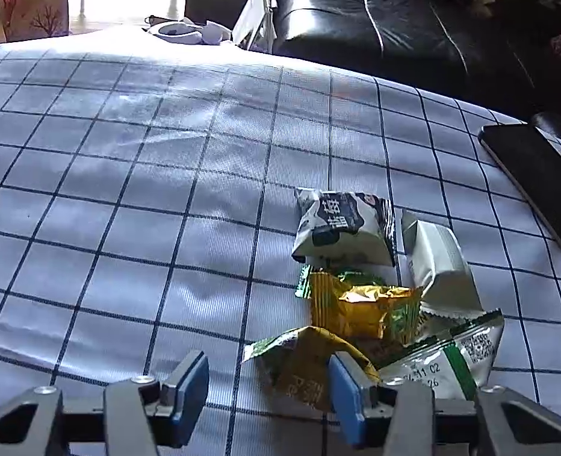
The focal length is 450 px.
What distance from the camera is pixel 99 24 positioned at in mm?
1958

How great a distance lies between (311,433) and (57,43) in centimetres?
37.0

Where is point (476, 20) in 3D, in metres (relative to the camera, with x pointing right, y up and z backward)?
(0.710, 0.764, -1.406)

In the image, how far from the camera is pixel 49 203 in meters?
0.233

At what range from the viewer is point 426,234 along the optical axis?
23.5cm

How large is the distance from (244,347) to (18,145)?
0.202m

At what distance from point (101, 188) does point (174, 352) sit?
11.2cm

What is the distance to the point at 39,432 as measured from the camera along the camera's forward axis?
0.222ft

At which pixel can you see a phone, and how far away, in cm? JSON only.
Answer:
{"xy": [558, 200], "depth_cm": 29.8}

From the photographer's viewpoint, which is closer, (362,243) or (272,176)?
(362,243)

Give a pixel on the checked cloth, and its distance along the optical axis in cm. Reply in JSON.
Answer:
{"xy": [83, 218], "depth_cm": 23.1}

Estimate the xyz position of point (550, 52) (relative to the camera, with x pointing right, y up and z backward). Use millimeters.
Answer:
(1022, 681, -1396)

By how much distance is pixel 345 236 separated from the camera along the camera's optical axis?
22.4 centimetres

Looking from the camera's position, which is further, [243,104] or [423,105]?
[423,105]

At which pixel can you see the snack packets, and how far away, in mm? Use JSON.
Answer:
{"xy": [360, 278], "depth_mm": 213}

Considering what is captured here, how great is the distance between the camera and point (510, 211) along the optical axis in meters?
0.292

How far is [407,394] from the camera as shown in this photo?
3.52 inches

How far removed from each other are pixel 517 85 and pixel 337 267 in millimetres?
1137

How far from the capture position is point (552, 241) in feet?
0.919

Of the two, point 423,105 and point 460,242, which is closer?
point 460,242

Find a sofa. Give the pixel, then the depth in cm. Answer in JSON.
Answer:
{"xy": [414, 19], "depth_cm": 128.2}
